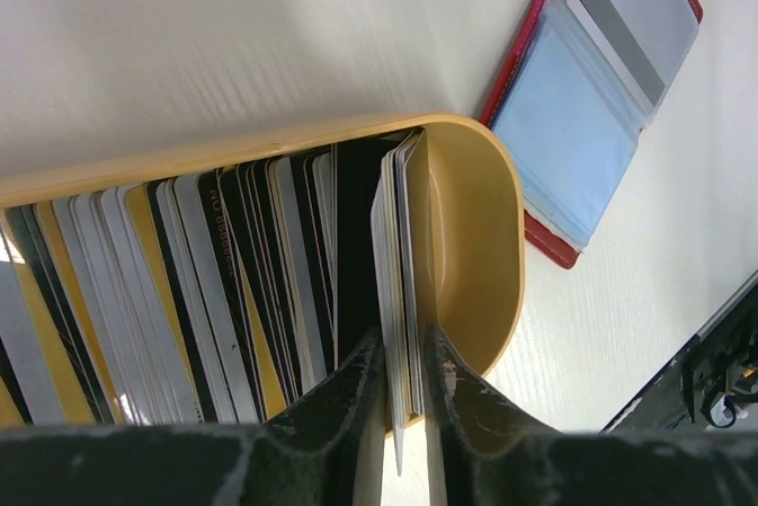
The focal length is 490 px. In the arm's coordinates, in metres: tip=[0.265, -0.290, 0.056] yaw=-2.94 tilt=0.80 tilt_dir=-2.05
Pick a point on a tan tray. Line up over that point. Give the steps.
Tan tray: at (467, 202)
Spot straight below the gripper: (337, 291)
Gap right in the image ≈ 0.044 m
Gap up in the image ≈ 0.033 m
Image right, in the arm's axes = (cos(yaw), sin(yaw)) = (cos(-2.94), sin(-2.94)) = (-0.980, -0.200)
Image up, in the arm's axes = (-sin(yaw), cos(yaw)) = (0.200, -0.980)
Move = gap right · image right + gap up · image up = 0.044 · (-0.980, -0.200) + 0.033 · (0.200, -0.980) = (-0.037, -0.041) m
Target = tip + move = (0.265, -0.290) + (-0.037, -0.041) = (0.228, -0.331) m
Distance to move = √((-0.037)² + (-0.041)²) = 0.055 m
Lined up to begin with (within 0.02 m)? 0.055 ≥ 0.02, so no
